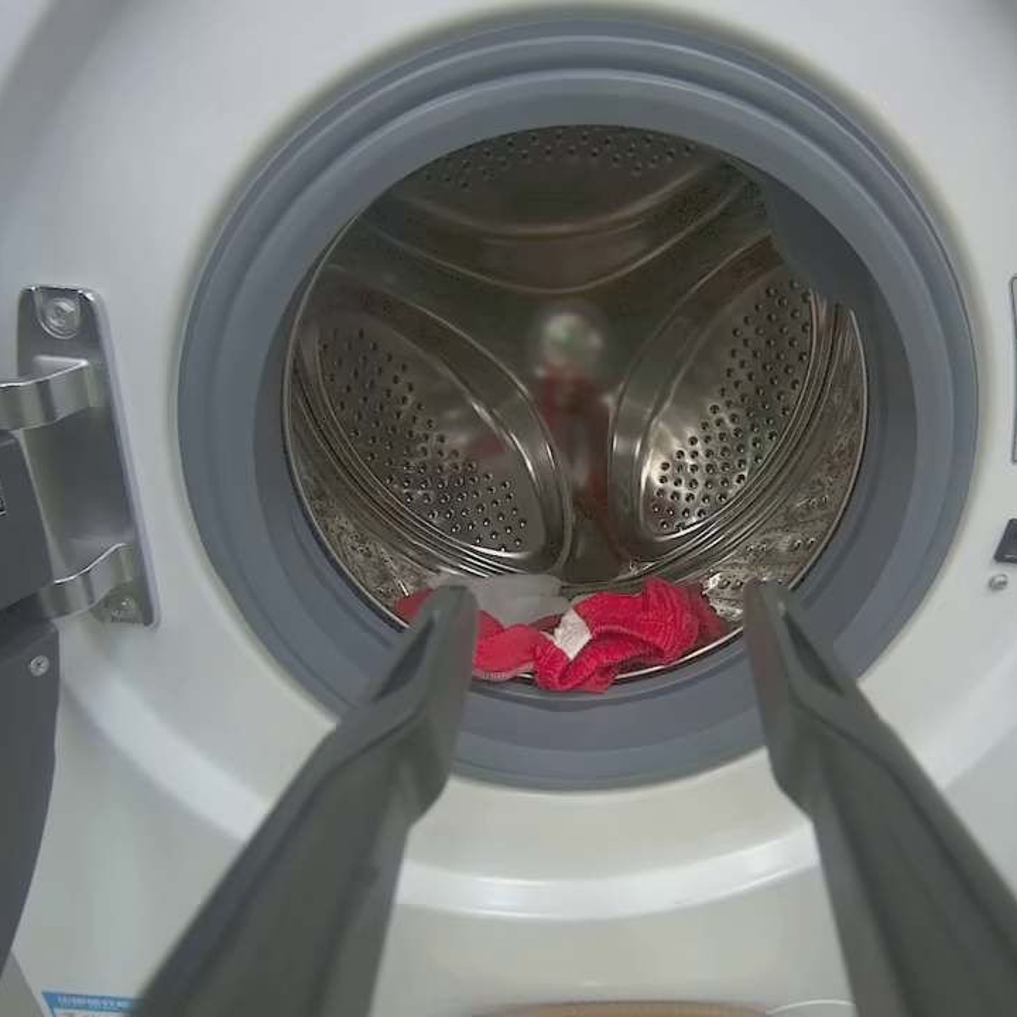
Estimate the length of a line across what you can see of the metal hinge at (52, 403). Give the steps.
Physical size ≈ 12.0 cm
Edges: (32, 286), (88, 611)
Apparent size = sqrt((88 - 32)^2 + (611 - 286)^2) = 330 px
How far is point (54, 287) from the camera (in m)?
0.231
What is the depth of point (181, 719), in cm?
31.4
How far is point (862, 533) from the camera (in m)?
0.339
